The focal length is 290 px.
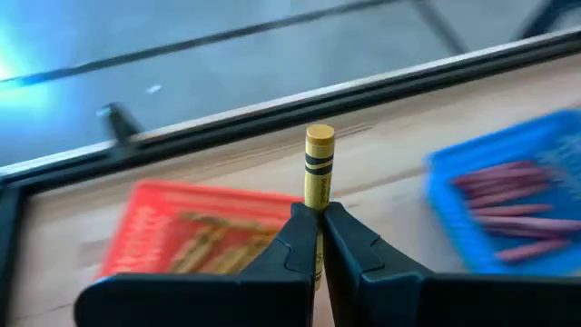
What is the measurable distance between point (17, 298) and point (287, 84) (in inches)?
54.47

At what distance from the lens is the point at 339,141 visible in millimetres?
321

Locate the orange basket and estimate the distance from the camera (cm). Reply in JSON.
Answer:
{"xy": [192, 230], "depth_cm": 27.5}

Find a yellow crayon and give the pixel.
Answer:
[318, 168]

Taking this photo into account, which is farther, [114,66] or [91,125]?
[114,66]

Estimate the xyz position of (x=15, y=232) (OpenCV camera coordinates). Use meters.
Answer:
(-0.265, 0.064, 0.280)

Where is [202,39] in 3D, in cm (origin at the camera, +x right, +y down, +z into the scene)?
(-51.9, -73.3, 169.8)

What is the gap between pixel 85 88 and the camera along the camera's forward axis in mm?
1542

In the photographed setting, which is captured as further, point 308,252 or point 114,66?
point 114,66

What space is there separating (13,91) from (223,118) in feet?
6.26

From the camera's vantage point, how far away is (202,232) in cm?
27.2

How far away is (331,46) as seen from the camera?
5.371 feet

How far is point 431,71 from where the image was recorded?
0.34 meters

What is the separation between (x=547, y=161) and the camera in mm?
287

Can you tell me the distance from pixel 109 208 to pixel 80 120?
1468mm

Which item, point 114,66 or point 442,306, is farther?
point 114,66

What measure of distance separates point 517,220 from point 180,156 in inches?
13.09

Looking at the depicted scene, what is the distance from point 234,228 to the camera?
27.0 cm

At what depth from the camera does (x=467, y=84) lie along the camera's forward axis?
1.157 ft
